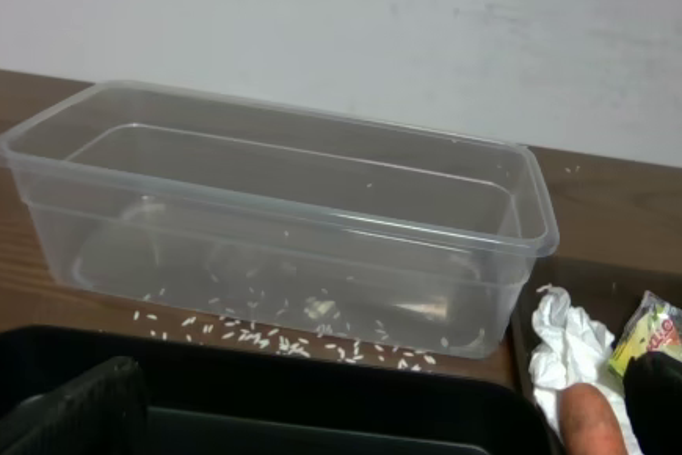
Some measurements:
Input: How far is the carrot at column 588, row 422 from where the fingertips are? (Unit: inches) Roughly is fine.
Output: 8
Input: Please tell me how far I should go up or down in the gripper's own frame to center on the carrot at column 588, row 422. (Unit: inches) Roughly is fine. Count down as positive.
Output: 6
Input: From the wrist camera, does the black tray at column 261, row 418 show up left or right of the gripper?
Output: left
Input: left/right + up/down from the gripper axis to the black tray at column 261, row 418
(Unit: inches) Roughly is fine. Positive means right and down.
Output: [-3, 6]
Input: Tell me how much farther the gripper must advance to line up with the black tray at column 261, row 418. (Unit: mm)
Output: 114
